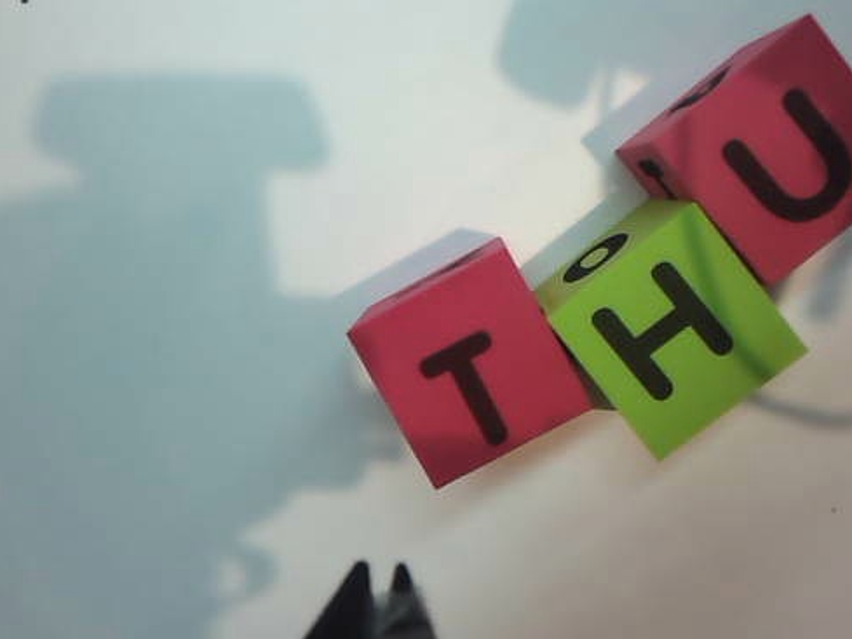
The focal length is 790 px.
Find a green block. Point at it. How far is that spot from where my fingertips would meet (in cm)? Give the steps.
Where the fingertips would meet: pixel (378, 595), depth: about 9.5 cm
Green block: pixel (659, 310), depth: about 21.2 cm
Ahead = object depth - fingertip depth = 21.2 - 9.5 = 11.7 cm
Right of the fingertips: about 6.4 cm
Down from the fingertips: about -2.9 cm
Distance = sqrt(ahead^2 + right^2 + down^2) = sqrt(11.7^2 + 6.4^2 + (-2.9)^2) = 13.6 cm
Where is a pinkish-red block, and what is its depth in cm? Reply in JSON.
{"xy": [783, 147], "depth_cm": 20.6}
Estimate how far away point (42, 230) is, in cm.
26.3
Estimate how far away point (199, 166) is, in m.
0.26
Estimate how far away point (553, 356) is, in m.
0.21
